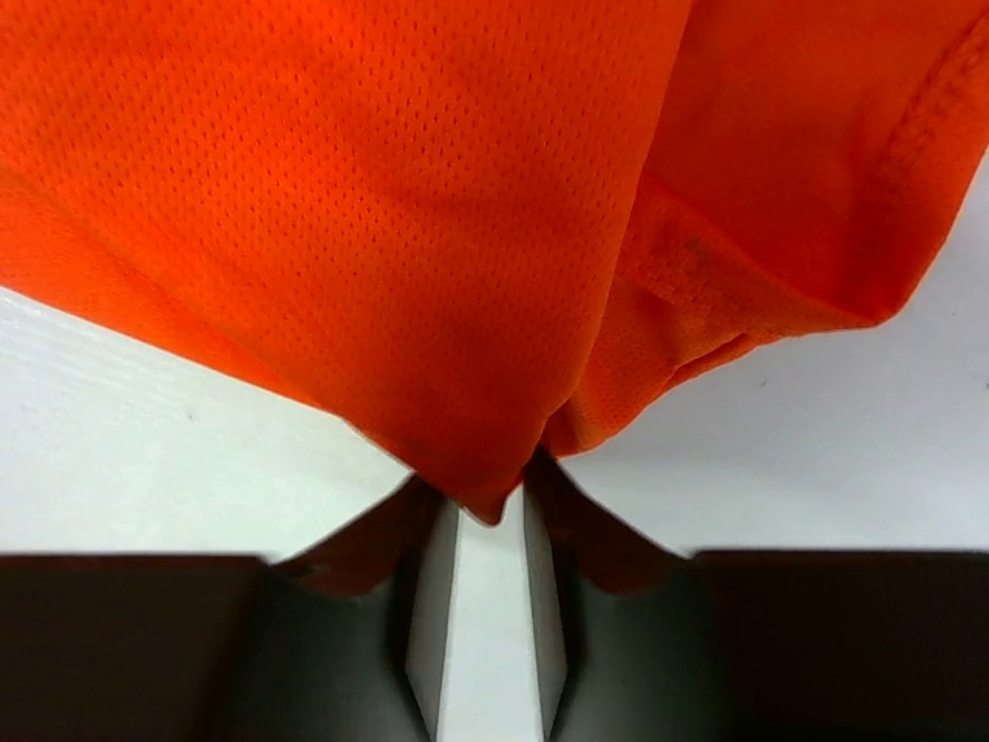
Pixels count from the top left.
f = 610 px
the orange cloth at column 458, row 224 left-right offset from the jaws:
left by 4 mm
